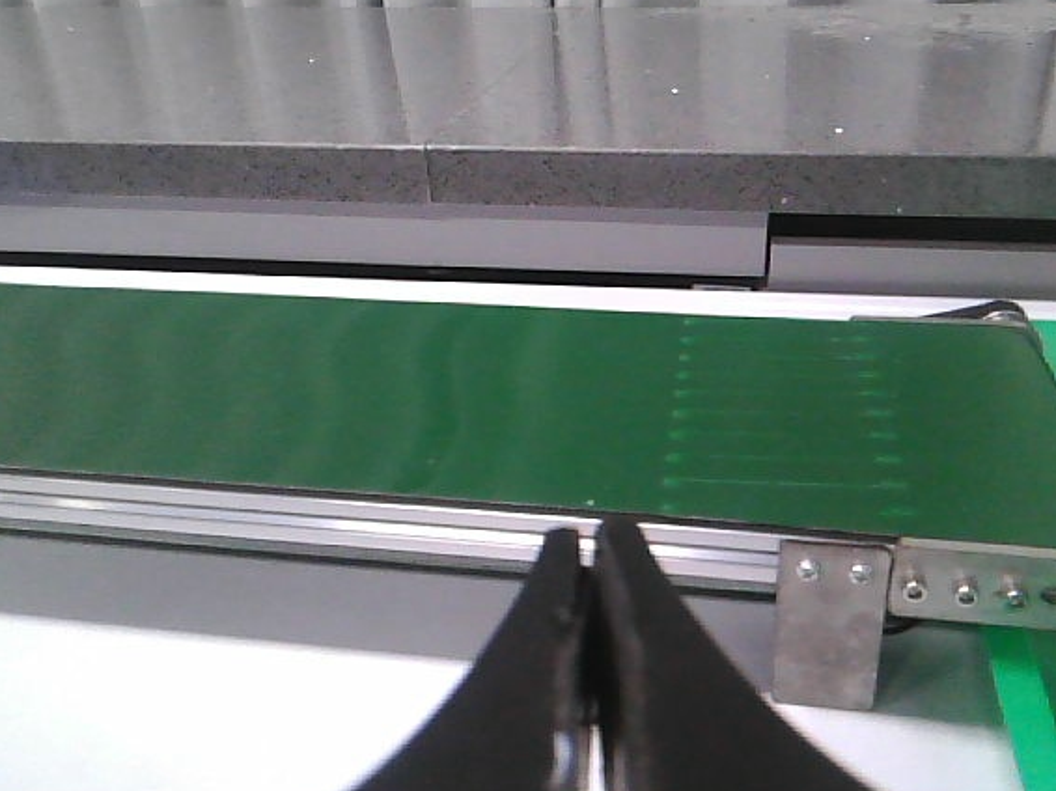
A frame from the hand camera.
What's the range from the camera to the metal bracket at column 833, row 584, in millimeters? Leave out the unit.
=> 293
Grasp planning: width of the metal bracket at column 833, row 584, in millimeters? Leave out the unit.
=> 33
